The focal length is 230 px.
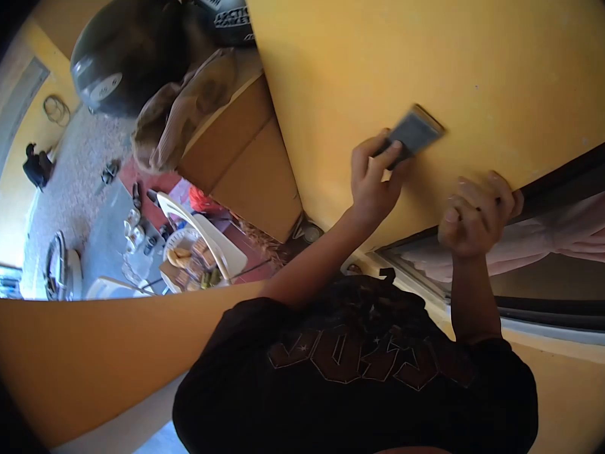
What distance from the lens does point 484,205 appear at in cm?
19.6

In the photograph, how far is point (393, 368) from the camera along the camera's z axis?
0.200 m

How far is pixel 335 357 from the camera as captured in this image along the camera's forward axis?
215 mm

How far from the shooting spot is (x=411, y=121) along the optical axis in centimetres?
21.2

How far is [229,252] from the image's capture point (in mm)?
1046

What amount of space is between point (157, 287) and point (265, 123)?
46.84 inches

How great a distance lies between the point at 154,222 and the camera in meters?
1.950

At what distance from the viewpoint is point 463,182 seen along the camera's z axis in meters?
0.205

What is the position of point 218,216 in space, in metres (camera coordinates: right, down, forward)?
(-0.547, -0.065, 1.449)

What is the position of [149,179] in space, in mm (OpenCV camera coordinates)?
(-1500, -445, 1865)

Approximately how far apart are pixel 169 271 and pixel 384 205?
1135 millimetres

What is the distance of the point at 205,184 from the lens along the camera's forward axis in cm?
40.7

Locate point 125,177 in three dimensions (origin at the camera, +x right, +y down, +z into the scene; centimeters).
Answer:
(-193.5, -50.6, 193.3)

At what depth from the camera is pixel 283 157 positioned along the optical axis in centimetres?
62.9
